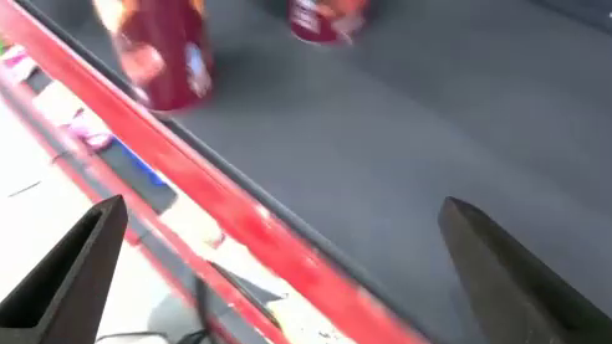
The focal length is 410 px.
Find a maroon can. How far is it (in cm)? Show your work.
Location: (327, 20)
Endpoints: (290, 21), (363, 21)
Span in pixels = 363 − 290 = 73 px
Actual span ≈ 5.7 cm
Distance = focal length × actual span / span in pixels = 410 × 5.7 / 73 = 32.0 cm
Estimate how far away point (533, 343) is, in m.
0.082
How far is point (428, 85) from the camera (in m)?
0.292
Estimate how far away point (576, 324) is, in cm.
7.8
